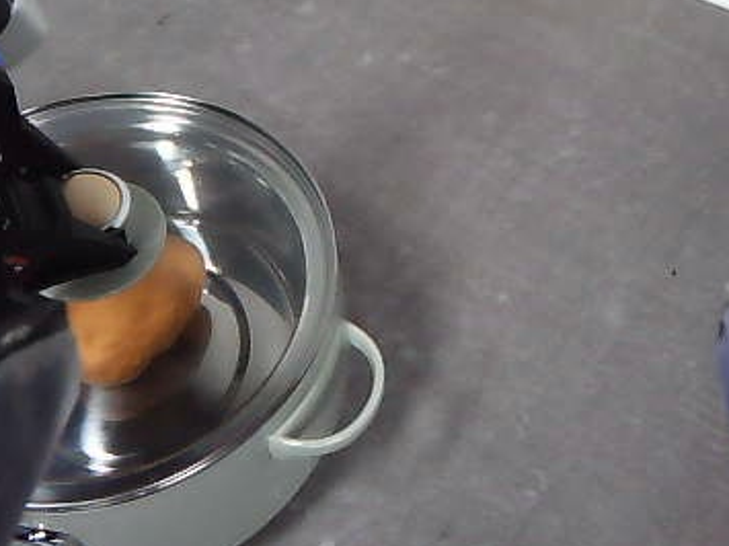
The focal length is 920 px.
Would a rule saying the gripper must be to the left of the lid @ column 243, row 210, in the camera's view, be satisfied?
1: no 2: yes
Answer: 1
If your eyes travel down the frame, which of the lid @ column 243, row 210 or the potato @ column 140, row 310 is the final one they meet?
1: the lid 2: the potato
Answer: 2
